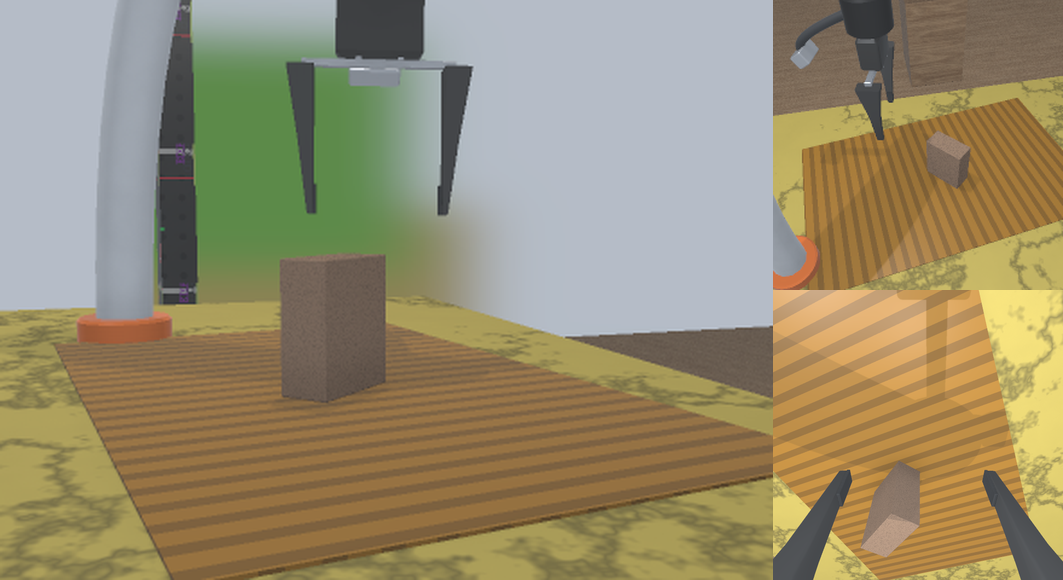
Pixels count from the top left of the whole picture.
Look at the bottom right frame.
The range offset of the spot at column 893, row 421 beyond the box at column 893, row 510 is 0.04m.
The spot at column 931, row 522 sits 0.38m from the camera.
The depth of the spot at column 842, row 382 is 0.25m.
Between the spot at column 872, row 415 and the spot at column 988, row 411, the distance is 0.15m.
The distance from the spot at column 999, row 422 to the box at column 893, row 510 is 0.17m.
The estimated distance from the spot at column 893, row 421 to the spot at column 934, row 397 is 0.06m.
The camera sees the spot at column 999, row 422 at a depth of 0.27m.
